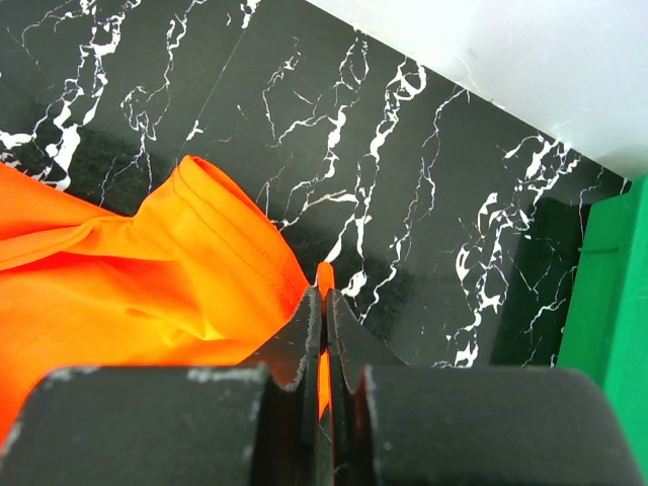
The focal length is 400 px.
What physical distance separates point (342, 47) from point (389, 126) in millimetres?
71

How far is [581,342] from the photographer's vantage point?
0.30 m

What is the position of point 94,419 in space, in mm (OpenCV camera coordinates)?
(-19, 14, 31)

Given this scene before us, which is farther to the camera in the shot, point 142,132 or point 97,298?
point 142,132

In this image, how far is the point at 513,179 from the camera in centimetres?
32.9

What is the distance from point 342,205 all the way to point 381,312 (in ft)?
0.28

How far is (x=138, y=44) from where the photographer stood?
0.905ft

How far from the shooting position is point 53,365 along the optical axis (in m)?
0.24

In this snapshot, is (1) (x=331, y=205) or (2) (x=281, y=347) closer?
(2) (x=281, y=347)

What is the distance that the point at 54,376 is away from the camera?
3.4cm

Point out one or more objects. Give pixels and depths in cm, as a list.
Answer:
- orange shirt (122,263): 24.2 cm
- tray (608,304): 28.3 cm

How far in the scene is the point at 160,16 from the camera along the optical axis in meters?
0.28

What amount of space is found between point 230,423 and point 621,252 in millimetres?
332

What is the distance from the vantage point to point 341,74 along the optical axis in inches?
11.99

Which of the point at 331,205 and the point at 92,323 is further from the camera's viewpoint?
the point at 331,205

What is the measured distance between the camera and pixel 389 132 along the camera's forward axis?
309 millimetres

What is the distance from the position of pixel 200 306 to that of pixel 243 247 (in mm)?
44

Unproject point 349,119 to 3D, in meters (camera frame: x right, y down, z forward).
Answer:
(0.017, -0.098, 0.303)
